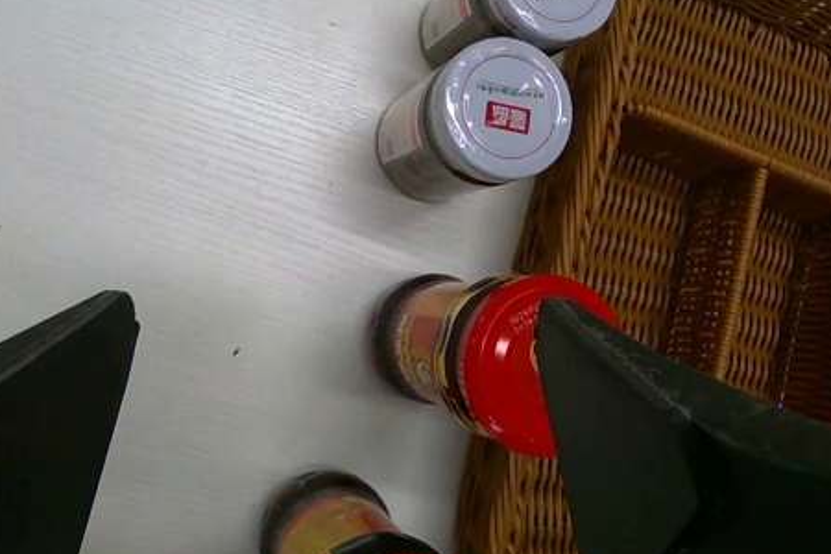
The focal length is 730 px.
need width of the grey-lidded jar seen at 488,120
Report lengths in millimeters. 55 millimeters.
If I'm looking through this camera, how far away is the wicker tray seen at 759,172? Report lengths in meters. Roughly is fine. 0.38 meters.
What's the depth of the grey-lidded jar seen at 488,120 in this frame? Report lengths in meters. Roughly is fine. 0.30 meters.
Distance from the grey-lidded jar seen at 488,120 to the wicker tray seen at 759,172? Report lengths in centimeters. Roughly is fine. 18 centimeters.
